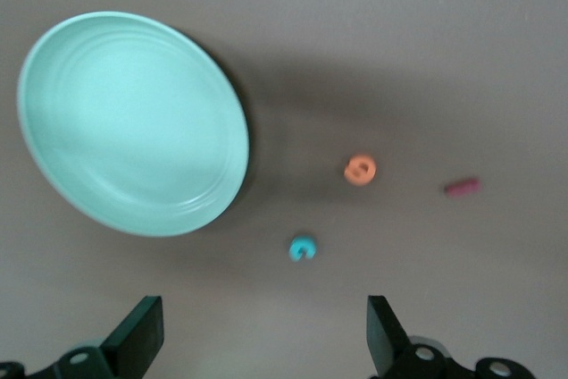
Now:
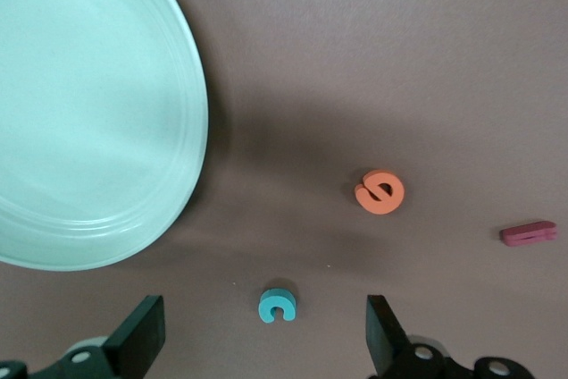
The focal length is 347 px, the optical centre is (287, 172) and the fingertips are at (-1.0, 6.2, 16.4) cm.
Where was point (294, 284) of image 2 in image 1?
[313, 233]
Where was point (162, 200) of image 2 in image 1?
[222, 187]
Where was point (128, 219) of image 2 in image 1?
[202, 200]
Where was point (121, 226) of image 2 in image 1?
[198, 205]
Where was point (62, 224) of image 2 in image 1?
[159, 207]
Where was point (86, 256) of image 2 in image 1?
[177, 226]
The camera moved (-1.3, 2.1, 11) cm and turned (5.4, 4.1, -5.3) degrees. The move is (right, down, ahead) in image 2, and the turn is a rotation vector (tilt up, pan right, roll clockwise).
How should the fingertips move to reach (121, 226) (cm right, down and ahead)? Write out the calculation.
Same point in image 1: (198, 205)
Lens distortion: small
With the camera's turn undone = (198, 205) rotated by (-5.4, -4.1, 5.3) degrees = (165, 230)
Parallax in x = 165 - 121 = 44 px
Pixels from centre = 165 - 287 = -122 px
Depth = (focal length * move right - pixels from centre * move ahead) / parallax = (347 * (-1.3) - (-122) * 11) / 44 = (-451.1 - (-1342)) / 44 = 890.9 / 44 = 20.2 cm
Right of the camera = (x - centre x) * depth / focal length = (121 - 287) * 20.2 / 347 = -9.7 cm
Down from the camera = (y - centre y) * depth / focal length = (226 - 172) * 20.2 / 347 = 3.1 cm
Offset = (right, down, depth) - fingertips = (-9.7, 3.1, 20.2) - (-1.0, 6.2, 16.4) = (-8.7, -3.1, 3.8) cm
Between the fingers? no
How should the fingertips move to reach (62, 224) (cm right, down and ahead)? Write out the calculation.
Same point in image 1: (159, 207)
Lens distortion: small
With the camera's turn undone = (159, 207) rotated by (-5.4, -4.1, 5.3) degrees = (124, 228)
Parallax in x = 124 - 62 = 62 px
Pixels from centre = 124 - 287 = -163 px
Depth = (focal length * move right - pixels from centre * move ahead) / parallax = (347 * (-1.3) - (-163) * 11) / 62 = (-451.1 - (-1793)) / 62 = 1341.9 / 62 = 21.6 cm
Right of the camera: about -14.2 cm
Down from the camera: about 3.3 cm
Offset = (right, down, depth) - fingertips = (-14.2, 3.3, 21.6) - (-1.0, 6.2, 16.4) = (-13.2, -2.9, 5.2) cm
Between the fingers? no
